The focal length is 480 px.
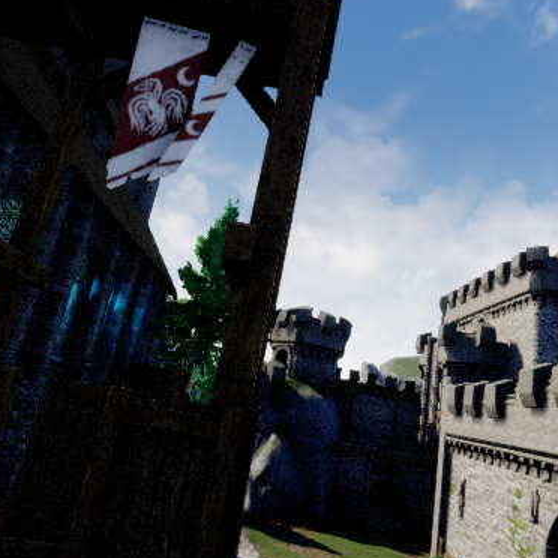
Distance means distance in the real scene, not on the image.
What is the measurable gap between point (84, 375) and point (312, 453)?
26123 mm

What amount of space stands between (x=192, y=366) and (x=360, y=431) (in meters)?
27.9

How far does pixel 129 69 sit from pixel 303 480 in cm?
3680

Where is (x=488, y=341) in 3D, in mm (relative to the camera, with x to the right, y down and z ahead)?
(17761, 5183, 40291)

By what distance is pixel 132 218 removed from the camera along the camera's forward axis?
22992 millimetres

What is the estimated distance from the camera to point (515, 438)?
24.8m

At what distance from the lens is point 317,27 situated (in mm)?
5043

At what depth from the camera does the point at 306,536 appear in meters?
33.8

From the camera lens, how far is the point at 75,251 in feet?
51.4

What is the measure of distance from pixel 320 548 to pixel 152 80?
32.0m

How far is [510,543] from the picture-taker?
81.2 ft

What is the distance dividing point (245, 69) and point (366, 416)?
4560cm

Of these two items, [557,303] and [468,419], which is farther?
[557,303]

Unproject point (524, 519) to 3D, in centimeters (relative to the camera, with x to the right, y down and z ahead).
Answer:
(1209, 1177, 2379)

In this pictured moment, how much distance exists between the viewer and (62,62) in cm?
1872

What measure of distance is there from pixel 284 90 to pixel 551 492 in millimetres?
24124

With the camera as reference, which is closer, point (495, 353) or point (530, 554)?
point (530, 554)

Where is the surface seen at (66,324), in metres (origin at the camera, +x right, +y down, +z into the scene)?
(-7.36, 1.54, 17.12)

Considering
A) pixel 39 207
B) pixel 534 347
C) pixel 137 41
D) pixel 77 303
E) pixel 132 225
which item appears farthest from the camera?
pixel 534 347

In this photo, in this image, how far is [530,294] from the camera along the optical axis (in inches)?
1490

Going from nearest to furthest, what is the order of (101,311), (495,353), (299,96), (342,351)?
(299,96)
(101,311)
(495,353)
(342,351)

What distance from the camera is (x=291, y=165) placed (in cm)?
465

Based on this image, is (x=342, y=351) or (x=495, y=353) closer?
(x=495, y=353)
